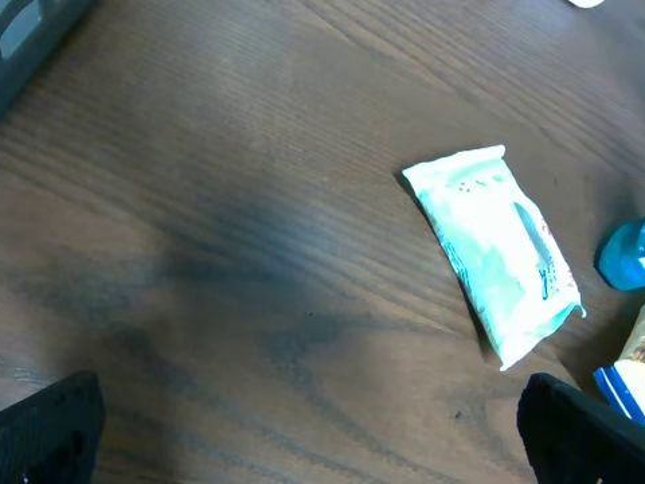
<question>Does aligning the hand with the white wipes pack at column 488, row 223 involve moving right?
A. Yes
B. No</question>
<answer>A</answer>
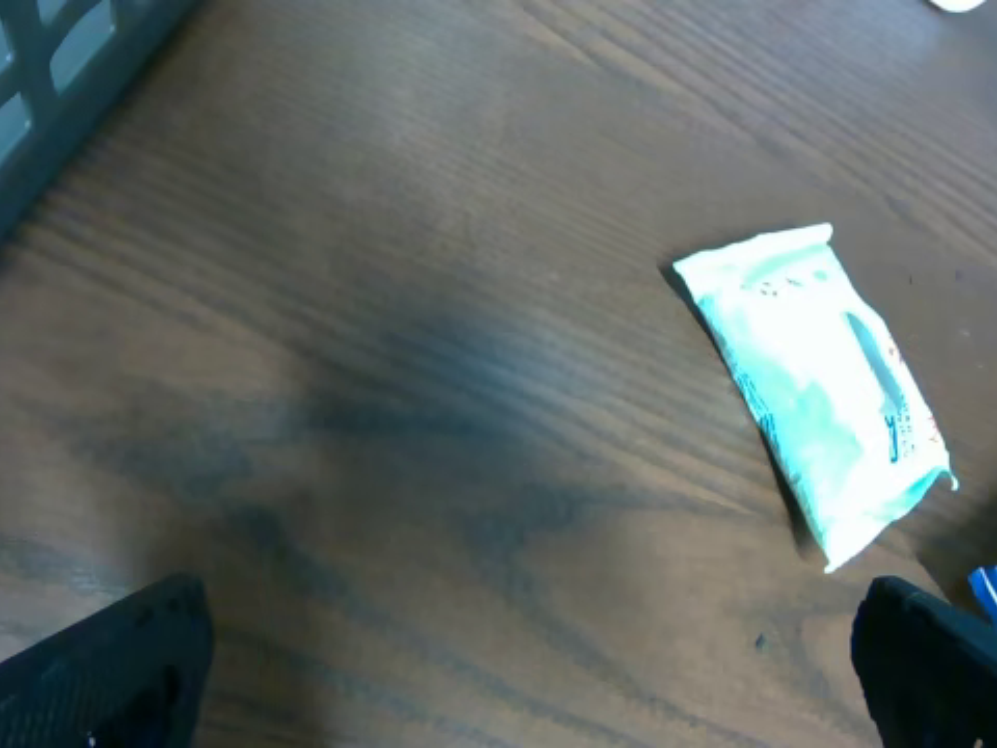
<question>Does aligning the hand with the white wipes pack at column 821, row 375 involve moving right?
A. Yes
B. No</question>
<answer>A</answer>
